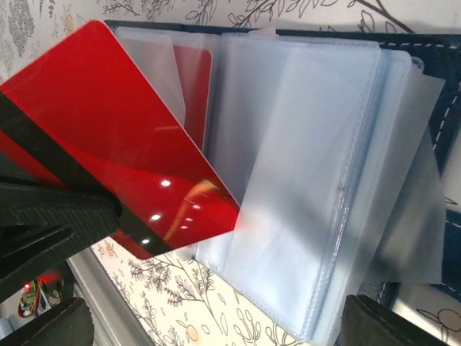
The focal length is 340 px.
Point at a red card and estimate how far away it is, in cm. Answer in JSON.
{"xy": [77, 118], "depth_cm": 9.8}
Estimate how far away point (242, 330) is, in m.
0.16
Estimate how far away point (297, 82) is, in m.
0.10
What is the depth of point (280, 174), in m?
0.11
